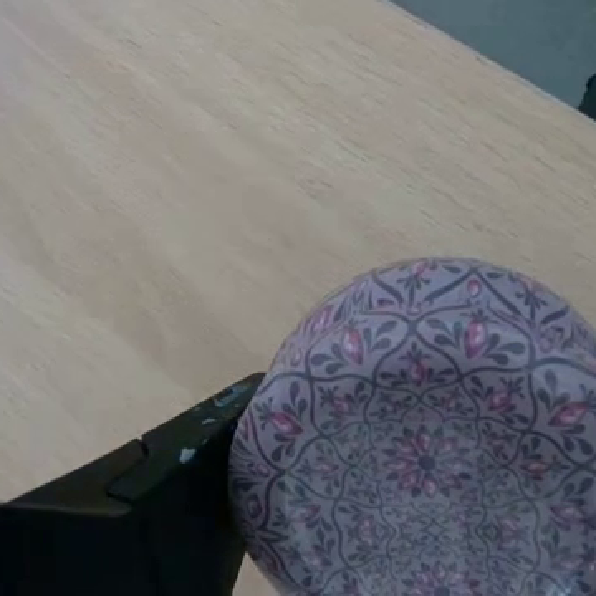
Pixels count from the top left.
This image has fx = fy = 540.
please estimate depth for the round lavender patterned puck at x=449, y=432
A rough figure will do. About 72 mm.
